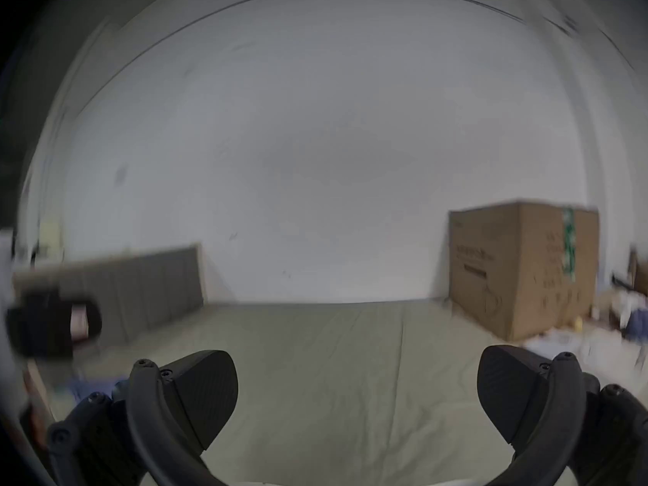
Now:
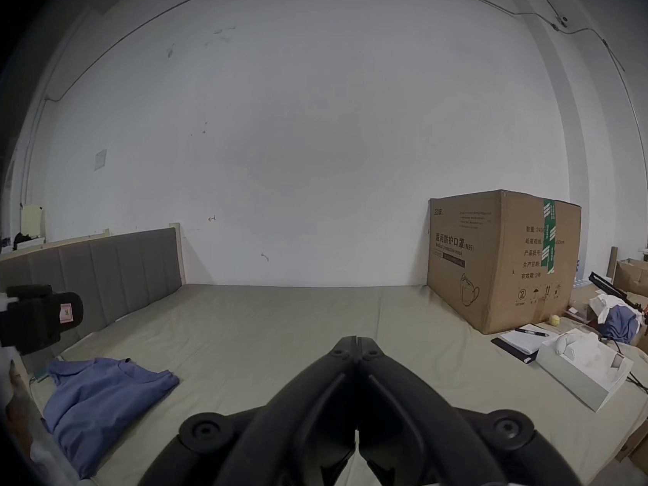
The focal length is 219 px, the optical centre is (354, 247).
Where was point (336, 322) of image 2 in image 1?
[360, 338]
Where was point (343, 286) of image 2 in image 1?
[366, 301]
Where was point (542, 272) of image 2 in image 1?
[563, 278]
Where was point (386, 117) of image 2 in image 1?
[401, 132]
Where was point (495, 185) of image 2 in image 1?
[514, 195]
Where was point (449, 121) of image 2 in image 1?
[462, 131]
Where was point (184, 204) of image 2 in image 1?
[205, 223]
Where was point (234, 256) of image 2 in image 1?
[256, 274]
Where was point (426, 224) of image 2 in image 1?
[446, 236]
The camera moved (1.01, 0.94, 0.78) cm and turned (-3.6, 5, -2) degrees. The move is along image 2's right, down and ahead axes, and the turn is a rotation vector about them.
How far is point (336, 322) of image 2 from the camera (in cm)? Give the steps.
Match in image 1: (360, 338)
Lens distortion: small
Without the rotation = (360, 338) rotated by (3.6, -5, 2) degrees = (338, 322)
Shift in x = 338 − 336 = 2 px, too small to triangulate
Depth ≈ 76.2 cm
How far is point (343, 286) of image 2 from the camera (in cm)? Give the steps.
Match in image 1: (366, 301)
Lens distortion: small
Without the rotation = (366, 301) rotated by (3.6, -5, 2) degrees = (345, 287)
Shift in x = 345 − 343 = 2 px, too small to triangulate
Depth ≈ 120.0 cm
